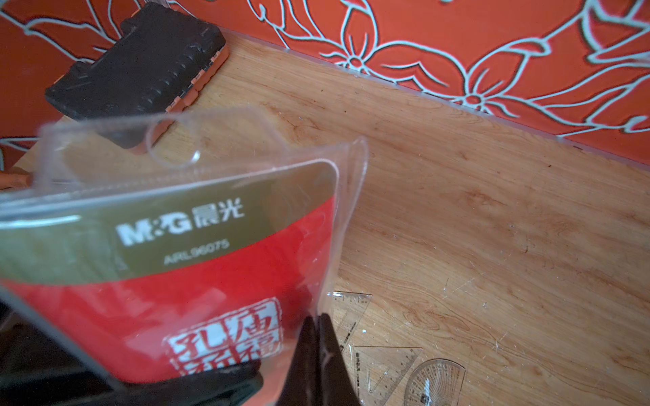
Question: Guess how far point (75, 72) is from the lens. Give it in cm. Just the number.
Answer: 38.9

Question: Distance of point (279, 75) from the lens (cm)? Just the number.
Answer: 45.7

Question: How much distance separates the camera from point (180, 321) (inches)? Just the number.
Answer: 2.9

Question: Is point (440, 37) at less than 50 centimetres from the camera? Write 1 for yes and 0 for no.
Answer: 1

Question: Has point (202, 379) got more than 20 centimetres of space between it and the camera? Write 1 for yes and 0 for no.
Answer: 0

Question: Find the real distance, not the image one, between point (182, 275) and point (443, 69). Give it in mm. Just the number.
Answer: 484

